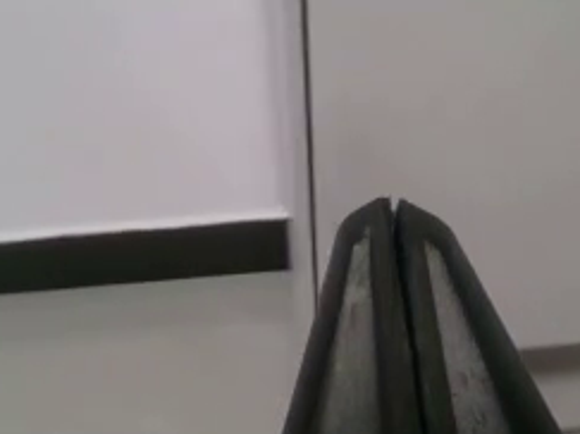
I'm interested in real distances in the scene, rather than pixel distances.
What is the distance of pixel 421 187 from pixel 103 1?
32.1 centimetres

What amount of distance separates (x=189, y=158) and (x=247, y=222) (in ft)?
0.293

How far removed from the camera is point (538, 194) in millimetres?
482

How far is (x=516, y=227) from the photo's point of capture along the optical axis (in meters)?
0.498

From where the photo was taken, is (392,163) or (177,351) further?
(177,351)

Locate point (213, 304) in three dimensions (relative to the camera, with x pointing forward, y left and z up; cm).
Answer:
(78.3, 7.8, -8.7)

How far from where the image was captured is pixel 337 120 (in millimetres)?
431

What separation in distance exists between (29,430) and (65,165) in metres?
0.238

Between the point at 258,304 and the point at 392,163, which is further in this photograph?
the point at 258,304

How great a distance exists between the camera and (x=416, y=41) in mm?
406

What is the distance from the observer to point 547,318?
0.559 m

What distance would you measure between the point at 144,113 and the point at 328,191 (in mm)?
290

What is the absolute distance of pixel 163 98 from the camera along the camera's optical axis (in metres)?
0.691

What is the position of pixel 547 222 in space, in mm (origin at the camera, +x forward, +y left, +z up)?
(498, -166, -4)

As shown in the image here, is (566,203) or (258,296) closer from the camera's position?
(566,203)

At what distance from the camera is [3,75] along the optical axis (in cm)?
66.6

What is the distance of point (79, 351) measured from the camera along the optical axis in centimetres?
74.2

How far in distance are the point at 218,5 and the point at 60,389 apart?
0.367 metres

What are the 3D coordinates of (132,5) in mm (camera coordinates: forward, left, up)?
(639, 127, 168)

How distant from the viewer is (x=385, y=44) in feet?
1.328

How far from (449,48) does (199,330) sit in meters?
0.435
